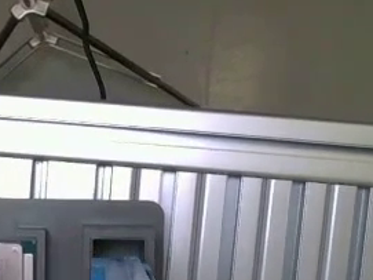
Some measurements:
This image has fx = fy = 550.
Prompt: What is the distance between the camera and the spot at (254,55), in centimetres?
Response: Approximately 119.5 cm.

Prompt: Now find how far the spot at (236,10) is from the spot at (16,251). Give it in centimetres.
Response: About 97.8 cm.

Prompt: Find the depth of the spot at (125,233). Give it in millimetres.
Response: Roughly 311 mm from the viewpoint.

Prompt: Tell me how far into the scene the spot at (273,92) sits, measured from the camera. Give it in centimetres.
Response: Looks like 119.2 cm.

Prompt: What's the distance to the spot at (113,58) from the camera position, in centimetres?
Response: About 108.2 cm from the camera.

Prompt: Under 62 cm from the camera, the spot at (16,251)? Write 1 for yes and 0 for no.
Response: 1

